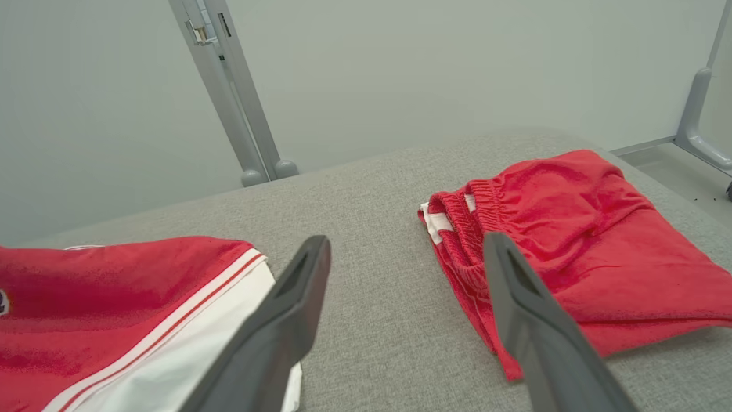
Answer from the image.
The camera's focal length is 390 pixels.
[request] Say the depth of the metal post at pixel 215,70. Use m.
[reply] Around 0.647 meters
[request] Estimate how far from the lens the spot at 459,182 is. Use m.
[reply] Around 0.367 meters
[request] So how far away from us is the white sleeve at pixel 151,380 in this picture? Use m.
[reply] Around 0.215 meters
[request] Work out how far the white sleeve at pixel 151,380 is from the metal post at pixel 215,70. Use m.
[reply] Around 0.550 meters
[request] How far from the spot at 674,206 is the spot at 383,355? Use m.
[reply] Around 0.279 meters
